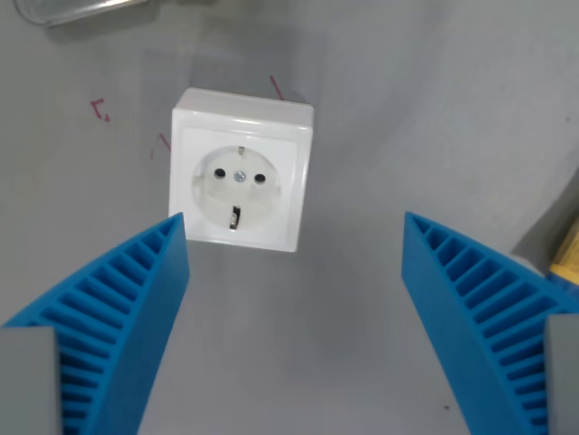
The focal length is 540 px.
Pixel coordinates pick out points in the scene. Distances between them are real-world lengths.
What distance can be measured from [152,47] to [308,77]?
0.253 feet

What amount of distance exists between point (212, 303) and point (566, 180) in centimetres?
20.9

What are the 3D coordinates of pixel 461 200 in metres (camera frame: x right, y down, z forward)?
(0.092, -0.012, 0.299)

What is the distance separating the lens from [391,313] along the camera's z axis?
0.328 meters

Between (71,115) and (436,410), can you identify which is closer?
(71,115)

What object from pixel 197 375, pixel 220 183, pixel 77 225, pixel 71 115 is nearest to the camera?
pixel 220 183

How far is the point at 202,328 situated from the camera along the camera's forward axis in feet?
1.089

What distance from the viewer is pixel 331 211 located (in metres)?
0.301

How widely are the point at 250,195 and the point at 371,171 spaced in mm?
71

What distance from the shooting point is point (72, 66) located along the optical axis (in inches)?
10.63

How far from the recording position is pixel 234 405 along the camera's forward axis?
1.168 feet

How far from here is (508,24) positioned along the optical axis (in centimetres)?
26.3

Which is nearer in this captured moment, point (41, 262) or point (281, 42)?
point (281, 42)

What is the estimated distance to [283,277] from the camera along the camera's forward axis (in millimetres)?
318

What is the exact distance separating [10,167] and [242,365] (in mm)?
175

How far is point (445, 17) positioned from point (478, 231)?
0.116m

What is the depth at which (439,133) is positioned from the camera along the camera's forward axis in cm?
28.4

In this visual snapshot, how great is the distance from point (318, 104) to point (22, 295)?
0.205 m

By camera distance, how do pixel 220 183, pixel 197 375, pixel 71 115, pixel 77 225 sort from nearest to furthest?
pixel 220 183
pixel 71 115
pixel 77 225
pixel 197 375

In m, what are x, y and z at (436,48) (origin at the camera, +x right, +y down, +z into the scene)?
(0.070, -0.084, 0.267)

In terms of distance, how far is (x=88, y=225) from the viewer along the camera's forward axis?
11.98 inches

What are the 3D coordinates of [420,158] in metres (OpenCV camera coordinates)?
(0.067, -0.034, 0.289)

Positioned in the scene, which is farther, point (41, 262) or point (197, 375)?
point (197, 375)
